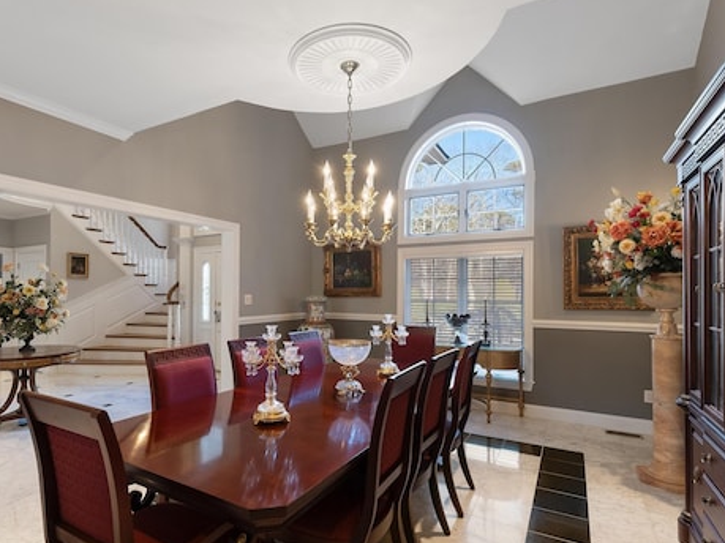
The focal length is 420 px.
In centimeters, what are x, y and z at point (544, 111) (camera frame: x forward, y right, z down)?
(468, 184, -163)

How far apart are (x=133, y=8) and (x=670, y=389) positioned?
12.6ft

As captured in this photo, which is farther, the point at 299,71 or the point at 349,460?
the point at 299,71

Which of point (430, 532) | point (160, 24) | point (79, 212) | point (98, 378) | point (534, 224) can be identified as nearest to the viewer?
point (160, 24)

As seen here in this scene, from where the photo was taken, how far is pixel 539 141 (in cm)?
468

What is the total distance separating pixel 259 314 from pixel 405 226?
6.70 feet

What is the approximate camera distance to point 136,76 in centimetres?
230

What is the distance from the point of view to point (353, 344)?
2.39 meters

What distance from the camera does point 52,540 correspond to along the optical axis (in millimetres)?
1181

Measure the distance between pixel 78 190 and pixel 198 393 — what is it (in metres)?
1.88

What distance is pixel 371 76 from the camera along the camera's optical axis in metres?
2.63

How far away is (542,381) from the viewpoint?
178 inches

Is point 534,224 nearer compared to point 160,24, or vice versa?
point 160,24

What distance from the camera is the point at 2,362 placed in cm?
326

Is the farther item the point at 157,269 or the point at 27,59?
the point at 157,269

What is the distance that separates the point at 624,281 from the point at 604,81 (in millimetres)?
2366

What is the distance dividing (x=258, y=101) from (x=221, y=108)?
1949 millimetres

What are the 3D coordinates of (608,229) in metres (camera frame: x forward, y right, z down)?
(3.11, 1.66, -0.27)

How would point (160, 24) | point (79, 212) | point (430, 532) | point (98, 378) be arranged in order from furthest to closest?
point (79, 212), point (98, 378), point (430, 532), point (160, 24)

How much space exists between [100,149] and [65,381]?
3.86 metres

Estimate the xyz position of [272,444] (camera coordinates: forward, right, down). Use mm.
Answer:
(1553, -347, 660)

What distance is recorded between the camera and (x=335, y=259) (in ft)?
18.6

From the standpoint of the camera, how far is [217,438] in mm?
1591
